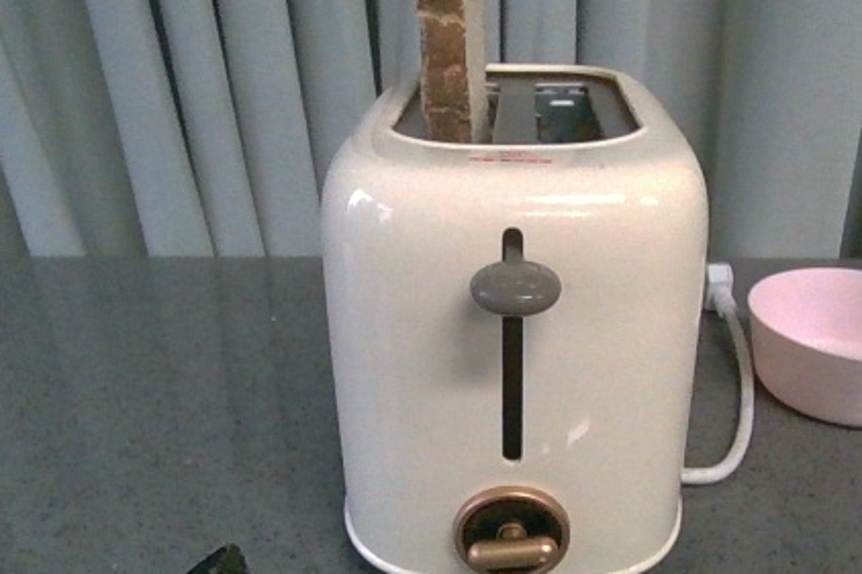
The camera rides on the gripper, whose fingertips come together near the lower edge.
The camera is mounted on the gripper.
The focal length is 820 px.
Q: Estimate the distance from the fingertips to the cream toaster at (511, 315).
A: The fingertips are 11.9 centimetres from the cream toaster at (511, 315).
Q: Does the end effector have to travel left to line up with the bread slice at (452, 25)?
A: yes
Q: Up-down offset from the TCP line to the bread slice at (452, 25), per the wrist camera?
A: The bread slice at (452, 25) is 3.6 centimetres up.
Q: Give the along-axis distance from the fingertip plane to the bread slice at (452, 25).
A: Roughly 23.7 centimetres ahead of the tips.
